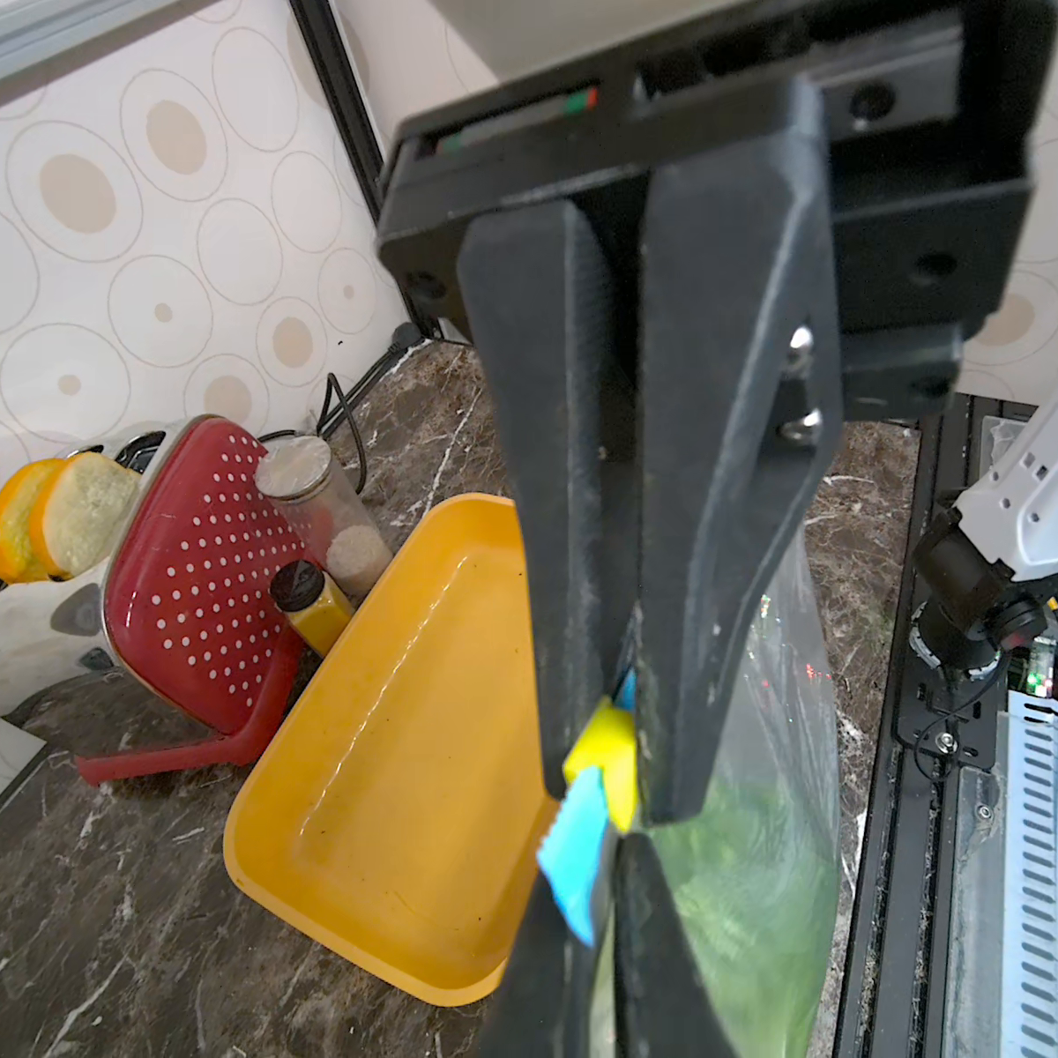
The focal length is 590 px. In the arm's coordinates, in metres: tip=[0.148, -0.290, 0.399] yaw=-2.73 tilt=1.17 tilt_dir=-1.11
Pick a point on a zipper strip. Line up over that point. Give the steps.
Zipper strip: pixel (573, 856)
Going straight down, the gripper lands at: (675, 1007)
Error right in the picture ≈ 0.000 m
Error up in the picture ≈ -0.004 m
Picture right, in the arm's axes = (cos(yaw), sin(yaw)) = (cos(-2.73), sin(-2.73)) = (-0.916, -0.400)
Picture up, in the arm's axes = (-sin(yaw), cos(yaw)) = (0.400, -0.916)
Move = error right * picture right + error up * picture up = 0.000 * (-0.916, -0.400) + (-0.004) * (0.400, -0.916) = (-0.002, 0.004) m
Goal = tip + move = (0.148, -0.290) + (-0.002, 0.004) = (0.146, -0.286) m
Length of the move = sqrt((-0.002)^2 + 0.004^2) = 0.004 m
Already lined up (within 0.02 m)? 0.004 < 0.02, so yes
